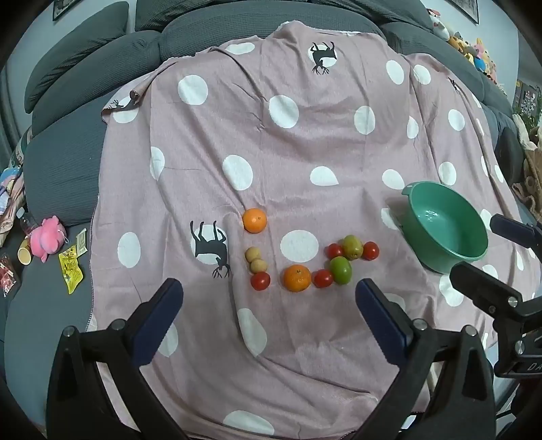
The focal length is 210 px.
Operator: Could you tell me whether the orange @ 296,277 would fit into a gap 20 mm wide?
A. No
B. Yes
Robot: A
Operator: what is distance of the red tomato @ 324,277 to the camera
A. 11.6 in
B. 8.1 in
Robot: A
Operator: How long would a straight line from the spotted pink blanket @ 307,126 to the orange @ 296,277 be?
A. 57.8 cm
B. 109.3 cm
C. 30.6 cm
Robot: C
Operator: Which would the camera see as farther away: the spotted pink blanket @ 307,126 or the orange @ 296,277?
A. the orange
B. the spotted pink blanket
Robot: B
